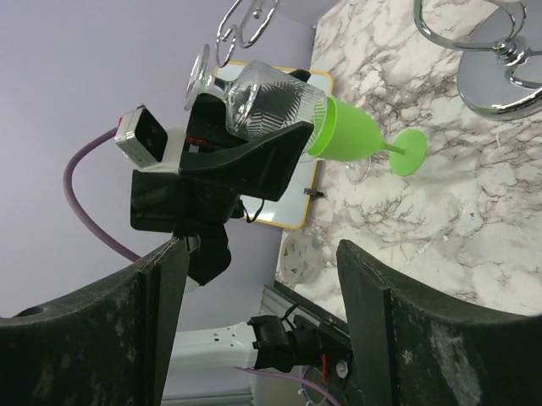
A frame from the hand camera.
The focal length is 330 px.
> What's the distance from my viewpoint to point <260, 183>? Reply in plain English.
Around 31.2 cm.
> Please determine whether point <8, 211> is closer to the camera than point <122, 369>.
nope
> the depth at point <384, 215>? Reply in plain English.
Around 54.7 cm.
> Estimate depth: point <523, 53>. Reply in plain English.
Roughly 36.2 cm.
> Estimate the camera's range to point <384, 210>. Reply in plain English.
The depth is 54.8 cm.
> how far between point <523, 53> and point <384, 215>
Reply in plain English.
~27.7 cm
> Guess how far point <252, 190> is from the lens. Reply in plain English.
Depth: 31.3 cm.
